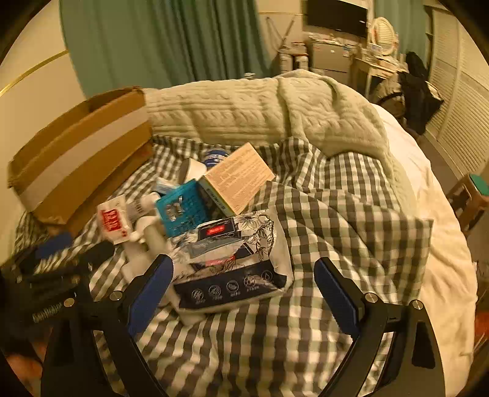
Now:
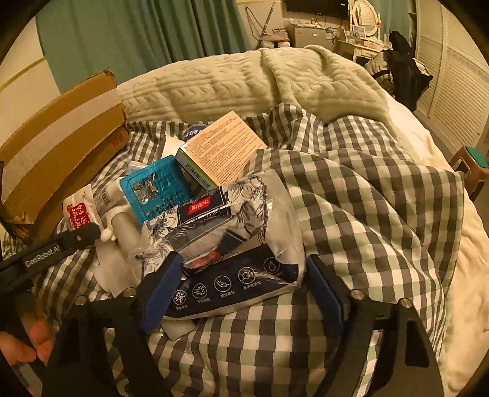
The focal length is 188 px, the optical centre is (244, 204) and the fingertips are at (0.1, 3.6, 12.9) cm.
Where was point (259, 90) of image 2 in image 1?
[273, 122]
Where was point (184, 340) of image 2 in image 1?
[196, 328]
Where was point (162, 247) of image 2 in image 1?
[181, 254]
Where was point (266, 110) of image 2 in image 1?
[277, 141]
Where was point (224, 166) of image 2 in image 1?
[238, 193]
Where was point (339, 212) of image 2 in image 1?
[322, 243]
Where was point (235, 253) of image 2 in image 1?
[243, 265]
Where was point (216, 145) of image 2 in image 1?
[233, 174]
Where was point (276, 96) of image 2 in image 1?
[288, 129]
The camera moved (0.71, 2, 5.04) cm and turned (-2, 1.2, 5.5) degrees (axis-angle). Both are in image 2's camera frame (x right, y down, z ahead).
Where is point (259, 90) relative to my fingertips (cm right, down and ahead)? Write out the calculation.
Same point in image 1: (273, 122)
Lens distortion: too large to triangulate
Estimated depth ≈ 26.5 cm
Right of the camera ≈ 2.4 cm
Down from the camera ≈ -18.5 cm
From the fingertips = (right, down, depth) − fingertips = (2.4, -18.5, 26.5) − (0.1, 3.6, 12.9) = (2.3, -22.1, 13.6) cm
Between the fingers? no
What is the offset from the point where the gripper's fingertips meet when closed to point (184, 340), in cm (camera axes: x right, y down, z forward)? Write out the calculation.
Same point in image 1: (196, 328)
Lens distortion: too large to triangulate
Estimated depth ≈ 11.1 cm
Right of the camera ≈ -4.6 cm
Down from the camera ≈ 10.6 cm
From the fingertips = (right, down, depth) − fingertips = (-4.6, 10.6, 11.1) − (0.1, 3.6, 12.9) = (-4.7, 7.0, -1.8) cm
Between the fingers? no
